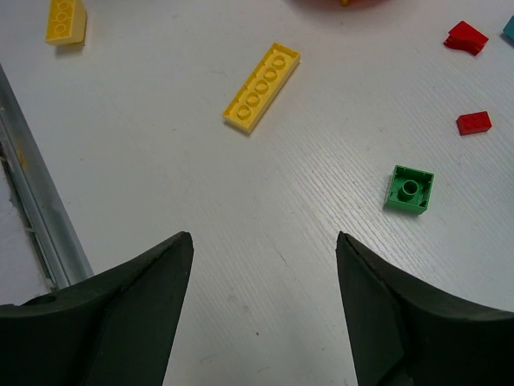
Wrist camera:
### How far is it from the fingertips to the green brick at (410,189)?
Approximately 7.3 inches.

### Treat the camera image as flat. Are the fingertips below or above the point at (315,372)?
Above.

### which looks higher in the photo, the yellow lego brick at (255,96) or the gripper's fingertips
The yellow lego brick at (255,96).

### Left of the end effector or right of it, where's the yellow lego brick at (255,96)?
Left.

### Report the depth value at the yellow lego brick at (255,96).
Approximately 13.3 inches.

